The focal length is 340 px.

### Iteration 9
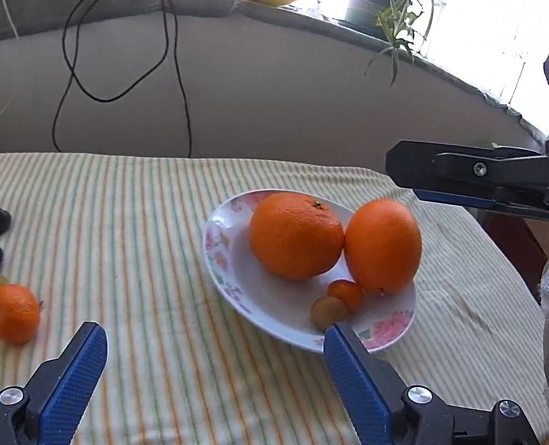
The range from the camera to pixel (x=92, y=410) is 0.147 m.

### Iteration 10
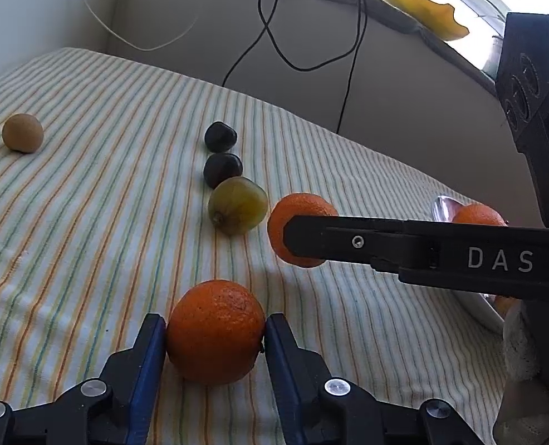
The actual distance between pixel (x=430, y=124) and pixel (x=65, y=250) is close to 0.639 m.
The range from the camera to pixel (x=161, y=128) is 0.248 m.

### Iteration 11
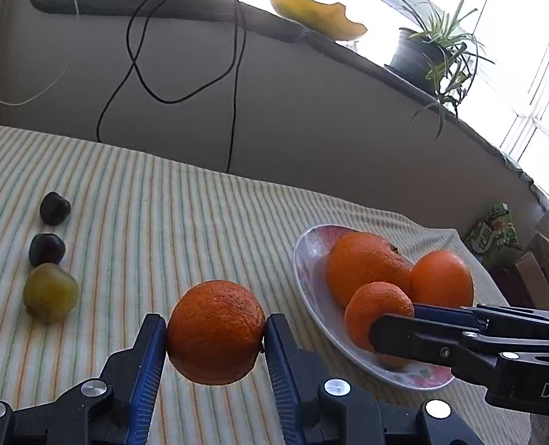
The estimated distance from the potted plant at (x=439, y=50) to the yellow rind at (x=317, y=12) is 0.245 m.
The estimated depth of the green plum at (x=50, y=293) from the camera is 0.150 m.
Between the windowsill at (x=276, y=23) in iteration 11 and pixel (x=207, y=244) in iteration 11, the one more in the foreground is pixel (x=207, y=244) in iteration 11.
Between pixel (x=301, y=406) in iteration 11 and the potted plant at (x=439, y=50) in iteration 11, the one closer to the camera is pixel (x=301, y=406) in iteration 11.

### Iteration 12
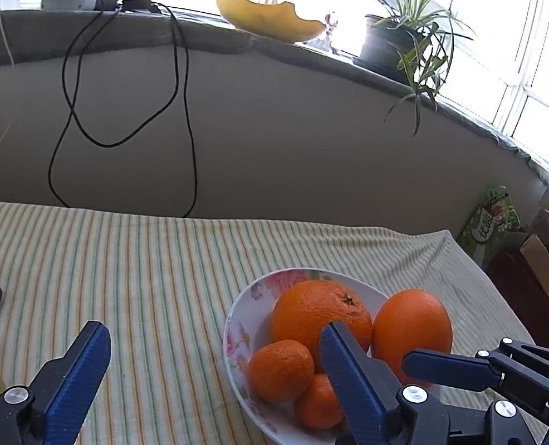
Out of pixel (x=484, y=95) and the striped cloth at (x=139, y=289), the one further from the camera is pixel (x=484, y=95).
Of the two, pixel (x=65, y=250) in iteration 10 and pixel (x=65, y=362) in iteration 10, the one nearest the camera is pixel (x=65, y=362) in iteration 10.
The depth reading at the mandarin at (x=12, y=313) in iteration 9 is 0.149 m.
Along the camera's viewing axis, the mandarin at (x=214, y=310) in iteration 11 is 0.107 m out.
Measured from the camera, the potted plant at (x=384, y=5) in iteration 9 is 0.495 m away.
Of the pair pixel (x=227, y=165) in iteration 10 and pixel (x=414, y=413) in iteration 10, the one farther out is pixel (x=227, y=165) in iteration 10.
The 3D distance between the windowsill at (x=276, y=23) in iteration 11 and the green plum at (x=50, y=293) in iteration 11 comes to 0.481 m.
